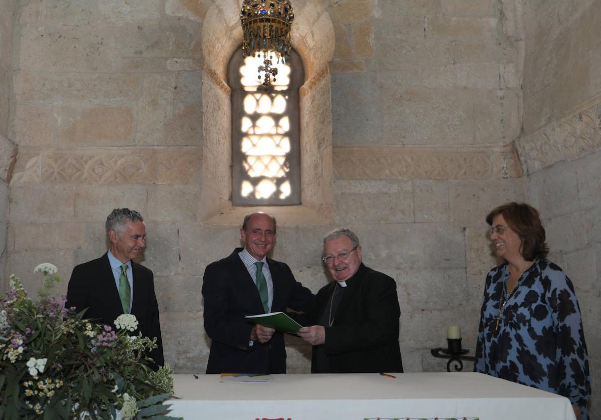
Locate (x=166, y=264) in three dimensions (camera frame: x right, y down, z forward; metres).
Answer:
(-1.09, 0.44, 4.63)

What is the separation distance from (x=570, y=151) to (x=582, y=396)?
6.31 feet

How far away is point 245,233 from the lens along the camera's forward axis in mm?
3834

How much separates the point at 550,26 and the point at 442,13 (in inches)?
36.6

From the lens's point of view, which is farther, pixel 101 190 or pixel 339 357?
pixel 101 190

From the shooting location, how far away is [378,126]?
16.1 ft

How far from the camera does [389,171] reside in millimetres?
4852

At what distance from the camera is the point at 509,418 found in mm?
2180

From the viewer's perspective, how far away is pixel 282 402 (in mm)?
2158

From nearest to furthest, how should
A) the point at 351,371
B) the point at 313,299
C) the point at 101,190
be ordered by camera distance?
the point at 351,371 < the point at 313,299 < the point at 101,190

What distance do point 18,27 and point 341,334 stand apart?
384cm

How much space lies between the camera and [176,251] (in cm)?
465

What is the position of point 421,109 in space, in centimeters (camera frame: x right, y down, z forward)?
(105, -87, 494)

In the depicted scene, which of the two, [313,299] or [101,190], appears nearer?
[313,299]

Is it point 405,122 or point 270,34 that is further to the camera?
point 405,122

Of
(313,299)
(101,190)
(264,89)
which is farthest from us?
(264,89)

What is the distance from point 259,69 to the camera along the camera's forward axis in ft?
12.3

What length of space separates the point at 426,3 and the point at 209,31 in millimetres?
1933

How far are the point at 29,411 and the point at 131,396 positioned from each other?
12.9 inches

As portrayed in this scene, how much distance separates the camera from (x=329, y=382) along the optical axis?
254cm

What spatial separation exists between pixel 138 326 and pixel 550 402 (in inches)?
95.5

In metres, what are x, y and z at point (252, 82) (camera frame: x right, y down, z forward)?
(-0.47, -1.23, 5.54)

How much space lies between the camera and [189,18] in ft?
16.1
